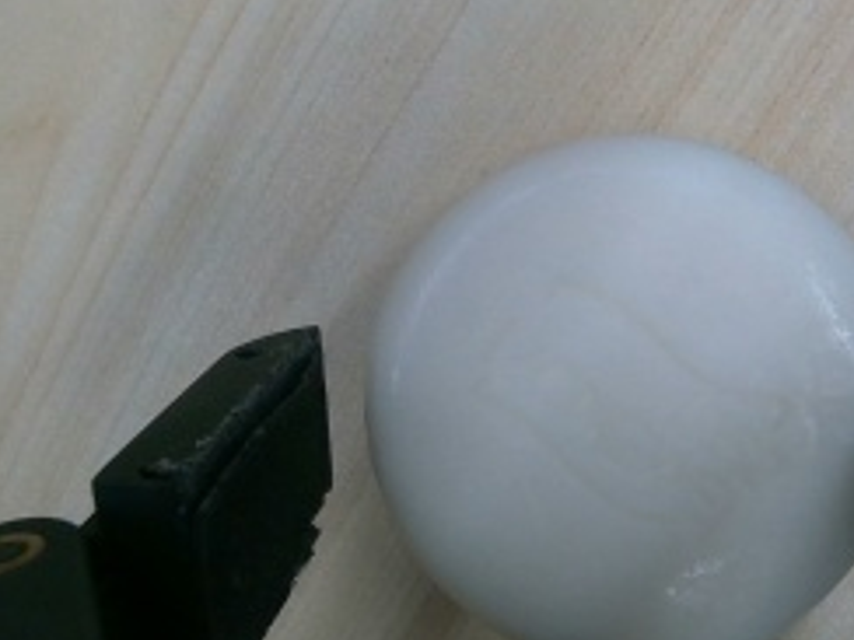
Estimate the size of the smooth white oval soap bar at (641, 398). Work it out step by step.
Real size: about 6.0 cm
Edge pixels: (449, 591), (825, 215)
Size in pixels = sqrt((825 - 449)^2 + (591 - 215)^2) = 532 px
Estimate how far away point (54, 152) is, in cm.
12.6
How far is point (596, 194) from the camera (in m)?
0.077
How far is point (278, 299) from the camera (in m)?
0.124
